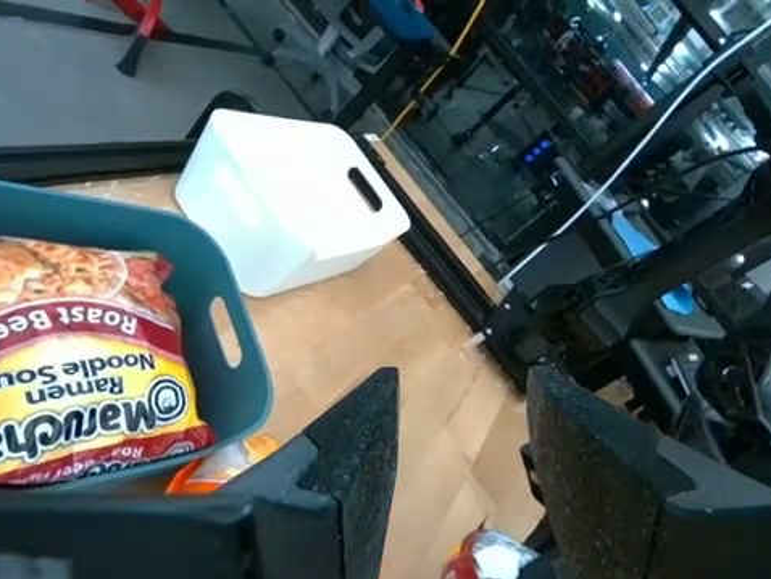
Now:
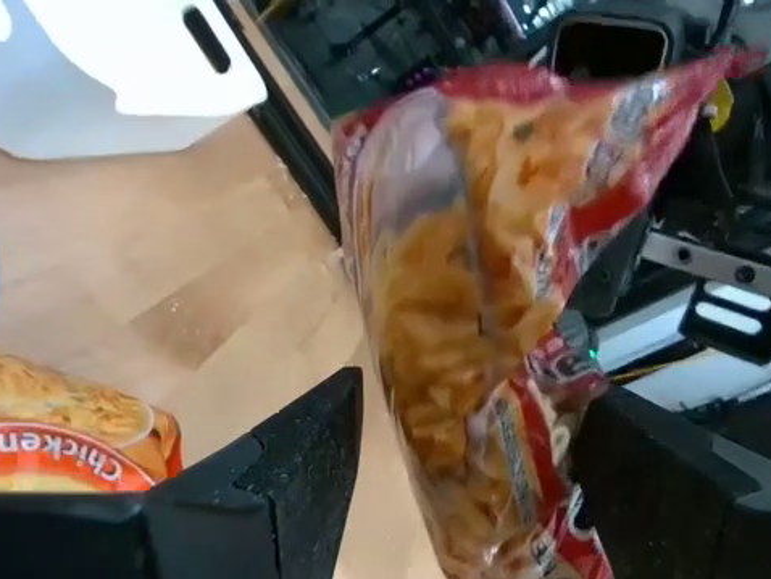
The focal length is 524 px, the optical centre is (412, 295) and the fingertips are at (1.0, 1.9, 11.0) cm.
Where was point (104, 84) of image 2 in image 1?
[308, 248]
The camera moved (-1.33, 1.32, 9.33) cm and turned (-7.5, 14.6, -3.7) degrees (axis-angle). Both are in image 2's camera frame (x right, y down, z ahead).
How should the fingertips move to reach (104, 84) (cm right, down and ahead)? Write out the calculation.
In image 1: (308, 248)
Lens distortion: small
With the camera's turn undone = (308, 248) rotated by (7.5, -14.6, 3.7) degrees = (160, 158)
Disparity in y = 158 − 84 = 74 px
Pixels from centre = 158 − 295 = -137 px
Depth = (focal length × move down − pixels from centre × move ahead) / disparity = (524 × 1.32 − (-137) × 9.33) / 74 = (691.68 − (-1278.21)) / 74 = 1969.89 / 74 = 26.6 cm
Right of the camera ≈ -15.9 cm
Down from the camera ≈ -10.9 cm
From the fingertips = (right, down, depth) − fingertips = (-15.9, -10.9, 26.6) − (1.0, 1.9, 11.0) = (-16.9, -12.8, 15.6) cm
Between the fingers? no
